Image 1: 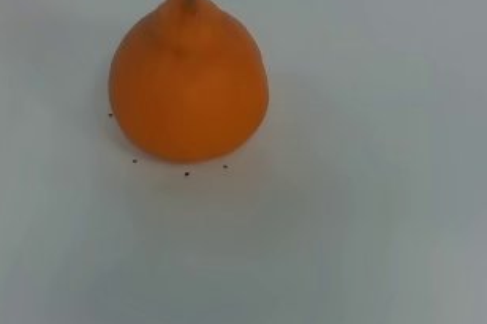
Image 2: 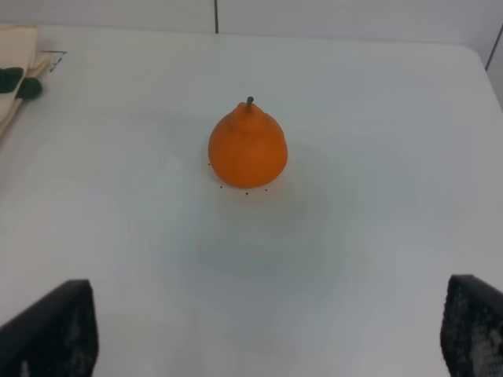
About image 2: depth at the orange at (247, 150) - 17.4 inches.
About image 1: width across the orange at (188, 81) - 3.1 inches.
